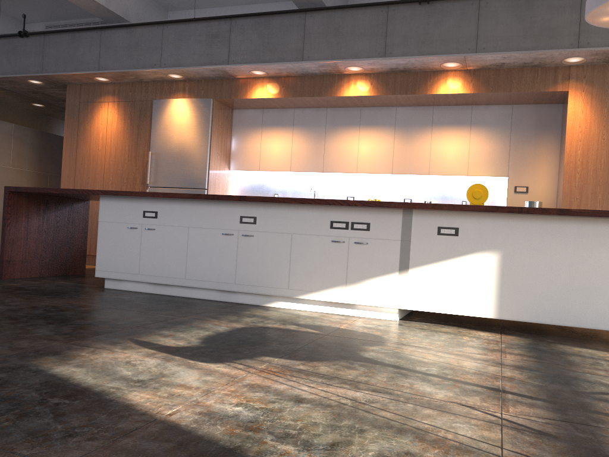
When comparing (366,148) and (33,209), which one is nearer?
(33,209)

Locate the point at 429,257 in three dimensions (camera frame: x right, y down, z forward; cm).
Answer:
(82, 14, 419)

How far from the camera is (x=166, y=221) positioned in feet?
16.3

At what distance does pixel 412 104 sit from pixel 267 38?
2.00 metres

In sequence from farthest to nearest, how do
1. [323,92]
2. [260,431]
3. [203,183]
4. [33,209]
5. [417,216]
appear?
[203,183], [323,92], [33,209], [417,216], [260,431]

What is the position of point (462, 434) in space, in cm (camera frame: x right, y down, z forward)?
(47, 67, 181)

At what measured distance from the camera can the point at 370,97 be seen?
261 inches

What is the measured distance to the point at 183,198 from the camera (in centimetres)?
477

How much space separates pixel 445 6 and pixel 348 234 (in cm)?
308

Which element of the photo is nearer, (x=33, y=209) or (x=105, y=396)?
(x=105, y=396)

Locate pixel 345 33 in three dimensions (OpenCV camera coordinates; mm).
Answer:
(211, -2404, 6137)

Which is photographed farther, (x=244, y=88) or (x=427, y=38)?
(x=244, y=88)

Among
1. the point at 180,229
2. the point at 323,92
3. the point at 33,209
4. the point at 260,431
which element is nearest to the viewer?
the point at 260,431

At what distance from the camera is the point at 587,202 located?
226 inches

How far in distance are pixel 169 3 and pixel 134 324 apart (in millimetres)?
6098

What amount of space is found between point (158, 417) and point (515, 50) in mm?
5235

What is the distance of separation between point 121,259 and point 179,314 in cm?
153

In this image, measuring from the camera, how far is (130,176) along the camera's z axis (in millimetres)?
7637

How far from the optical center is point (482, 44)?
18.5ft

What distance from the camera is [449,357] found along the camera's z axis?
3026 millimetres

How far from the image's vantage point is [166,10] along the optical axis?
8.09 metres

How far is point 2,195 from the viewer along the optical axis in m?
8.35

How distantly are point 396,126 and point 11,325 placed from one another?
5160 millimetres
